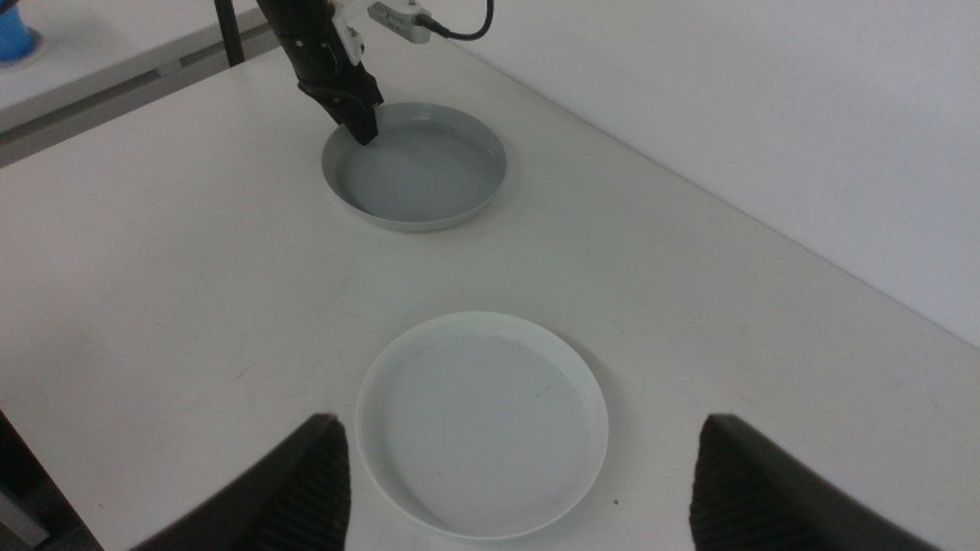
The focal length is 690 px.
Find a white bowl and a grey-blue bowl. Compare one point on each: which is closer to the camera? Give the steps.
White bowl: pixel (483, 421), depth ≈ 52.9 cm
Grey-blue bowl: pixel (417, 166), depth ≈ 70.8 cm
Comparison: 52.9 < 70.8
Answer: white bowl
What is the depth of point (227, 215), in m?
0.659
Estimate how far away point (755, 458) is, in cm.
9.7
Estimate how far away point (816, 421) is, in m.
0.552
